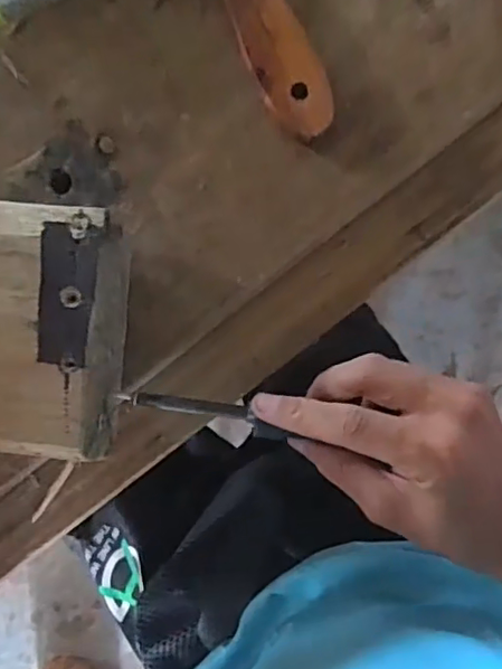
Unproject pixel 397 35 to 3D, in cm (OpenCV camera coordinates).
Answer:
(6.4, -12.6, 29.9)

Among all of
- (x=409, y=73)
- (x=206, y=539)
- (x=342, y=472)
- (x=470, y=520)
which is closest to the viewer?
(x=470, y=520)

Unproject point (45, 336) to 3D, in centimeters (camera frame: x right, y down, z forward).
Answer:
(-8.0, 0.2, 25.5)

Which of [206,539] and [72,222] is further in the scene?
[206,539]

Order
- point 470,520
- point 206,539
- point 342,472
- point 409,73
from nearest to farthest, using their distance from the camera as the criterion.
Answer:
point 470,520
point 342,472
point 409,73
point 206,539

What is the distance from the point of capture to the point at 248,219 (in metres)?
0.295

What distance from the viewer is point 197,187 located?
300mm

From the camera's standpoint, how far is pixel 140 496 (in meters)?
0.501

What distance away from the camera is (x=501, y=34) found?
11.64 inches

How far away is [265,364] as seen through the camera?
30.6cm

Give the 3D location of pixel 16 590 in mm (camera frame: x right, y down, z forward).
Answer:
(-412, 450, 1080)

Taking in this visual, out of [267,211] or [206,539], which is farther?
[206,539]

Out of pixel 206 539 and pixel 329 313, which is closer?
pixel 329 313

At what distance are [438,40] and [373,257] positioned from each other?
3.67 inches

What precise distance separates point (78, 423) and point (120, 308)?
2.25 inches

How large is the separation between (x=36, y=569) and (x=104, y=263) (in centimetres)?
97.8

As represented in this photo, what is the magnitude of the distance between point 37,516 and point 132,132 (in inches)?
7.23

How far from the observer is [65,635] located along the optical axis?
3.591ft

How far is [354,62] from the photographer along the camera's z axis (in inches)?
11.78

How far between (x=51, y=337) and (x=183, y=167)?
0.100 meters

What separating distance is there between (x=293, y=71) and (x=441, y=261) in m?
0.846

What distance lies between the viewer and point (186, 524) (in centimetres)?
46.1

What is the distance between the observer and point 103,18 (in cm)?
31.5
